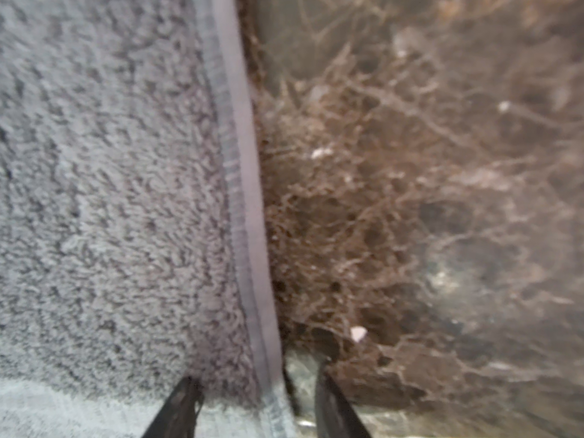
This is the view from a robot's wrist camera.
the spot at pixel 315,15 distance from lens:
6.3 centimeters.
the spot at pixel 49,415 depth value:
11.6 centimeters.
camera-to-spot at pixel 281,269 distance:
8.4 centimeters.
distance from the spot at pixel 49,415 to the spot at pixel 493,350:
17.6 centimeters.
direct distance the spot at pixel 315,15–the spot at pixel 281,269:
5.8 centimeters.
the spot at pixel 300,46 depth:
6.5 centimeters.
